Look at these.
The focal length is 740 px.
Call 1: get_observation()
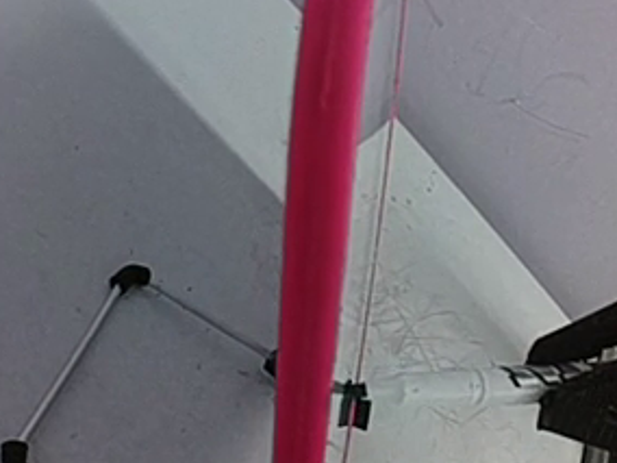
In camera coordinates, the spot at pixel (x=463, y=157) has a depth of 0.85 m.
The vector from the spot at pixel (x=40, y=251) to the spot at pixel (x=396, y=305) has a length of 0.30 m.
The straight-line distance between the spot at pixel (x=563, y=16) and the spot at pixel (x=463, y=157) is 0.20 m.
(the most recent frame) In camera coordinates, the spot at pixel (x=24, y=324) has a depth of 0.34 m.
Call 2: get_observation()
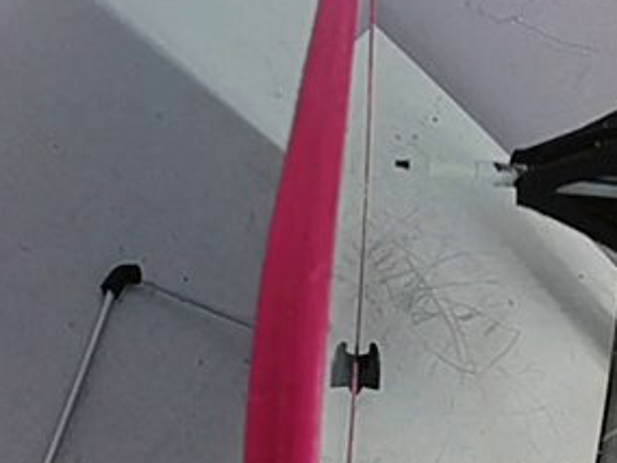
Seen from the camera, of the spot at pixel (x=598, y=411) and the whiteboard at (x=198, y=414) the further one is the spot at pixel (x=598, y=411).
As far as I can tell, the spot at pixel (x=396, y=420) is 0.46 m from the camera.
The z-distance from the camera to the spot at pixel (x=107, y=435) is 0.34 m.
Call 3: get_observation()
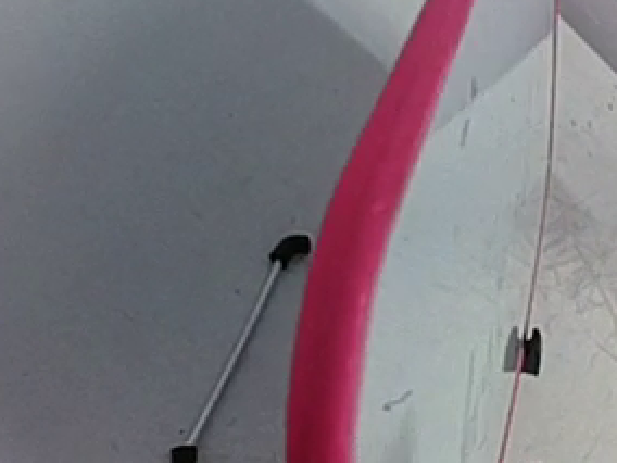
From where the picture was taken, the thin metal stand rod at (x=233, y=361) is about 0.36 m away.
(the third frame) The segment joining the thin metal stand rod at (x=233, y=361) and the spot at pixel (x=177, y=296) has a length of 0.04 m.
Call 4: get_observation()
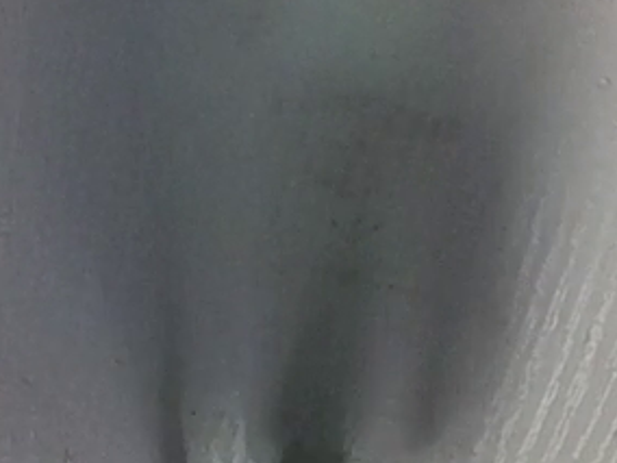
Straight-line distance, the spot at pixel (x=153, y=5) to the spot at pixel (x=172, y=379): 0.05 m.
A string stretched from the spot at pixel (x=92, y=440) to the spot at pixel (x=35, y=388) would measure 0.01 m.
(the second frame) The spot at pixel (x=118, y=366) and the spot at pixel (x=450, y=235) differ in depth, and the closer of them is the spot at pixel (x=118, y=366).
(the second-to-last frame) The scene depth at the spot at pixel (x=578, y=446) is 0.43 m.
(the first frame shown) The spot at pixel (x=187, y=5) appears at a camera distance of 0.68 m.
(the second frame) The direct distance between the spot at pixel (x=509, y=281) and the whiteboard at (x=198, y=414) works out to 0.35 m.
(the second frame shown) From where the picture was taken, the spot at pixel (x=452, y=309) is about 0.56 m away.
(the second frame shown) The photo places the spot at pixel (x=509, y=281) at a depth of 0.64 m.
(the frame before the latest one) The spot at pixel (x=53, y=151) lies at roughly 0.38 m from the camera.
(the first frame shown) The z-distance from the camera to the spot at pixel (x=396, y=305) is 0.59 m.
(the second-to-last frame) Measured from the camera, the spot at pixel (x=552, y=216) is 0.55 m away.
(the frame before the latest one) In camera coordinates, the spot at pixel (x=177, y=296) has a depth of 0.37 m.
